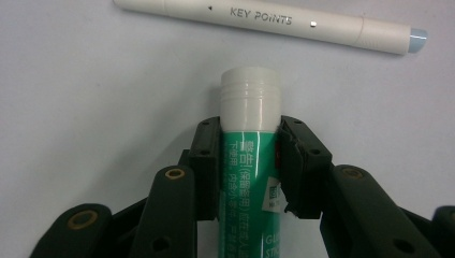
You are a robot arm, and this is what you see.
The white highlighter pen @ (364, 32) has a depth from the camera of 10.3 centimeters.
